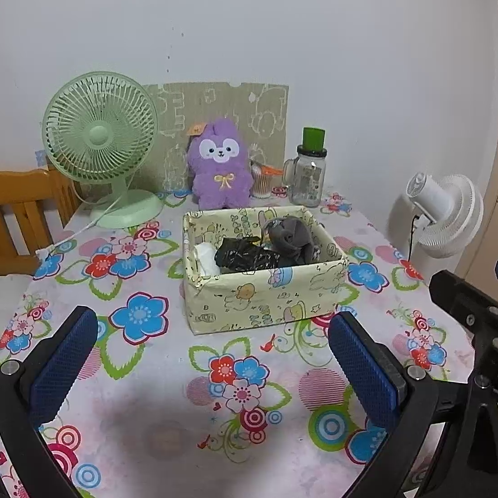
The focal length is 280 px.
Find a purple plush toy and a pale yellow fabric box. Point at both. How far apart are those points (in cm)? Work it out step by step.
Purple plush toy: pixel (216, 154), depth ≈ 60.5 cm
Pale yellow fabric box: pixel (277, 296), depth ≈ 30.9 cm
Gap in the image plane ≈ 25.1 cm
Depth gap = 60.5 − 30.9 = 29.6 cm
Total distance = √(gap in the image plane² + depth gap²) = √(25.1² + 29.6²) = 38.8 cm
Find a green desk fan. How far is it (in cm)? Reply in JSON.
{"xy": [101, 122], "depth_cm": 42.0}
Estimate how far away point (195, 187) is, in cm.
62.1
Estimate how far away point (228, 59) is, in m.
0.582
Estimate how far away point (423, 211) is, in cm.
67.2
